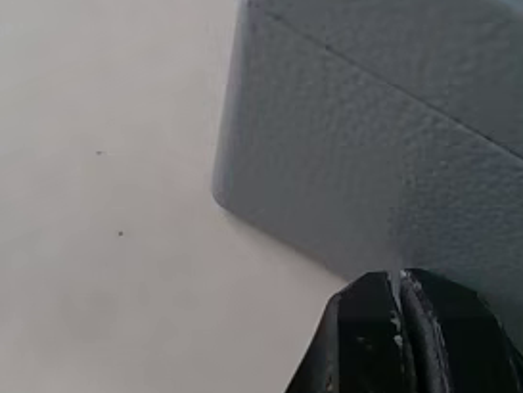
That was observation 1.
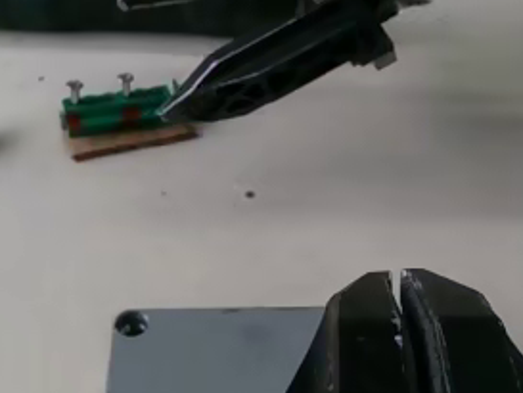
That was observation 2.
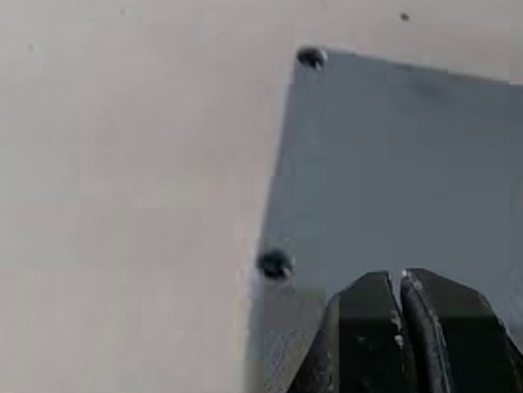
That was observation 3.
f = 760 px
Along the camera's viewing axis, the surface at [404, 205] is 16 cm out.
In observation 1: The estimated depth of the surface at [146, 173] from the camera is 11 cm.
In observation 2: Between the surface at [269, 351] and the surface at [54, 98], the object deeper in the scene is the surface at [54, 98].
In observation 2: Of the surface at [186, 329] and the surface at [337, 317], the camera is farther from the surface at [186, 329].
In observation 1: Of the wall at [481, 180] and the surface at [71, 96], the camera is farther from the surface at [71, 96].
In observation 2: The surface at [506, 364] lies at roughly 7 cm from the camera.
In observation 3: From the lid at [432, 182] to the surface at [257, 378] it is 6 cm.
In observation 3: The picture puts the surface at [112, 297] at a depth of 21 cm.
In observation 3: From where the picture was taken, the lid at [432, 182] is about 17 cm away.
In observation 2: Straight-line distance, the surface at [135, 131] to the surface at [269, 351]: 16 cm.
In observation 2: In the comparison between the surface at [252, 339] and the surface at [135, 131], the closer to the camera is the surface at [252, 339].
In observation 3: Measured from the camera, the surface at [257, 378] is 18 cm away.
